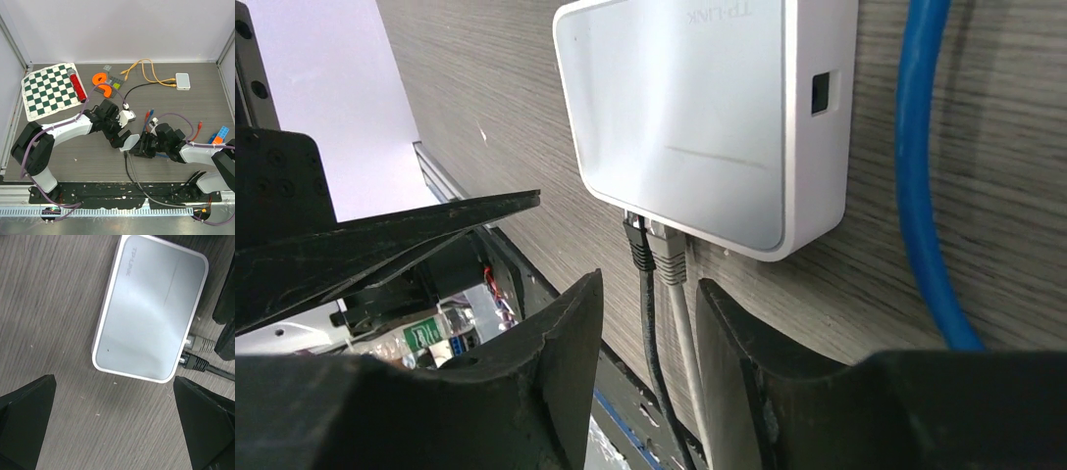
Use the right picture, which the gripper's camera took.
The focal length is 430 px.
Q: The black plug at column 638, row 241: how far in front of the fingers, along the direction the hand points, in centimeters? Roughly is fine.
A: 3
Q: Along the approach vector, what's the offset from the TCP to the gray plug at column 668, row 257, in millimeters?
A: 15
